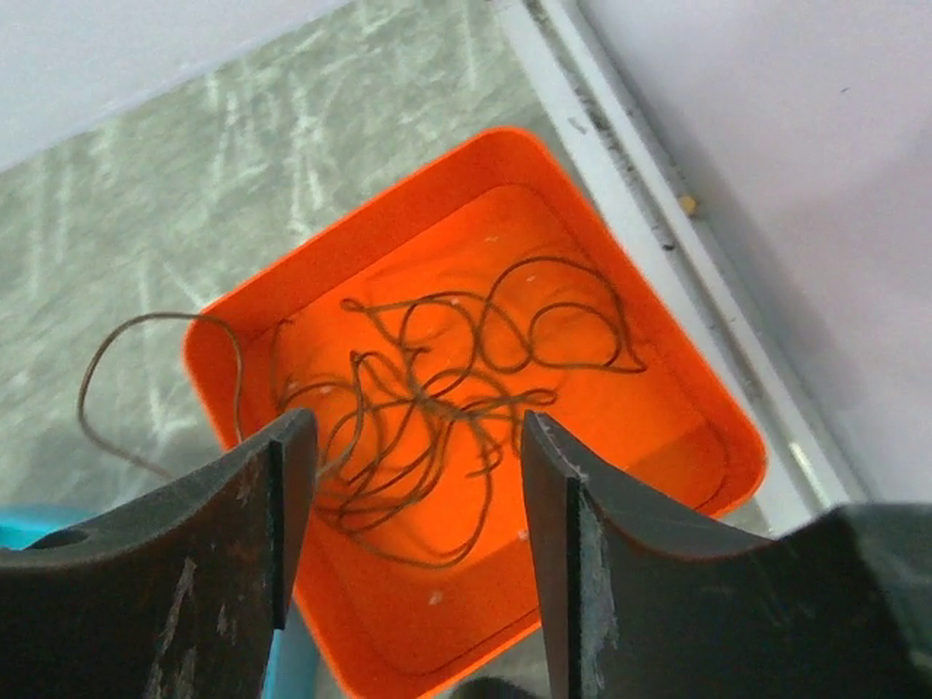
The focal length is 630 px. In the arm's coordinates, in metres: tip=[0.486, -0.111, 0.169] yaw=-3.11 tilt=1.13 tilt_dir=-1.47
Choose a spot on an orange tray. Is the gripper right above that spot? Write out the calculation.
Orange tray: at (411, 625)
Going straight down, the gripper lands at: (484, 469)
Offset right in the picture ≈ -0.035 m
Offset up in the picture ≈ -0.069 m
Picture right, in the arm's axes = (cos(yaw), sin(yaw)) = (cos(-3.11), sin(-3.11)) = (-1.000, -0.032)
Picture up, in the arm's axes = (-sin(yaw), cos(yaw)) = (0.032, -1.000)
Move = offset right × picture right + offset up × picture up = -0.035 × (-1.000, -0.032) + (-0.069) × (0.032, -1.000) = (0.033, 0.070) m
Target = tip + move = (0.486, -0.111) + (0.033, 0.070) = (0.519, -0.041) m
Distance to move = √(0.033² + 0.070²) = 0.077 m
Lined up (within 0.02 m)? 0.077 ≥ 0.02, so no
